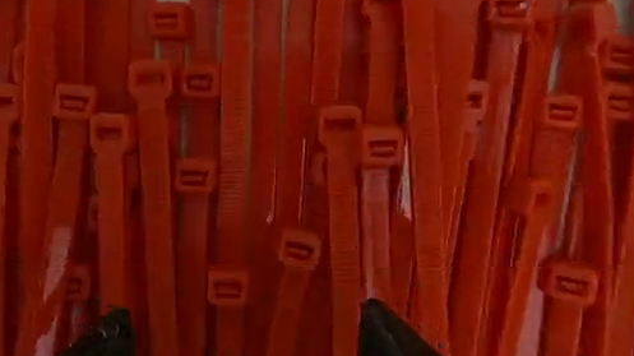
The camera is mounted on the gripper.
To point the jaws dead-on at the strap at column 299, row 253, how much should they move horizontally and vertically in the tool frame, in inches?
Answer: right 0.4, then up 0.2
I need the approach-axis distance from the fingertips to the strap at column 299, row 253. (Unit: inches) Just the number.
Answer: 0.6
